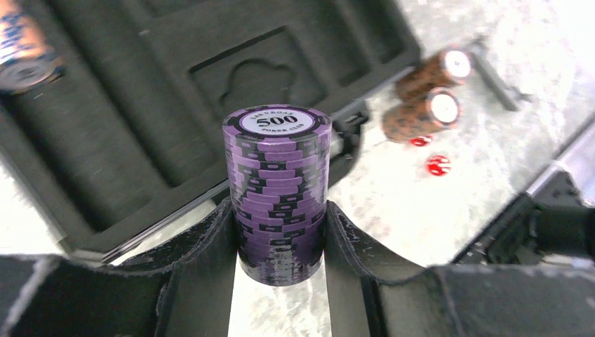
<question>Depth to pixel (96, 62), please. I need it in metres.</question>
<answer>0.208 m</answer>
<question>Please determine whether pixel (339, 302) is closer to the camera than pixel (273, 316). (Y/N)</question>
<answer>Y</answer>
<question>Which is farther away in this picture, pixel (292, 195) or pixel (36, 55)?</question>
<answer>pixel (36, 55)</answer>
